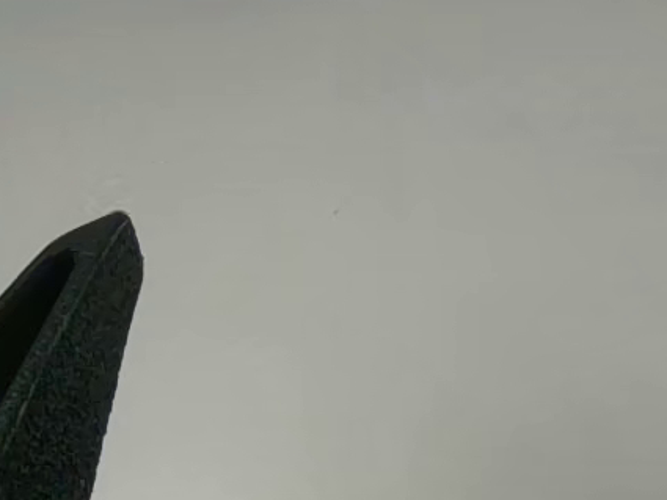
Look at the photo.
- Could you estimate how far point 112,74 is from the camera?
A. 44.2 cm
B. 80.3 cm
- A. 44.2 cm
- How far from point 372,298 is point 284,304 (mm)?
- 29 mm.
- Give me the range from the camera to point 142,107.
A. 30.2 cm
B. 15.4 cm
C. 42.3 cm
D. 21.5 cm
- C. 42.3 cm
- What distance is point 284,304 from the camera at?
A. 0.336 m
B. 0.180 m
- A. 0.336 m
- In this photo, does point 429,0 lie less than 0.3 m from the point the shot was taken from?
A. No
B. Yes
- A. No
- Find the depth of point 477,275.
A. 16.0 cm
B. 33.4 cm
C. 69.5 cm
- B. 33.4 cm
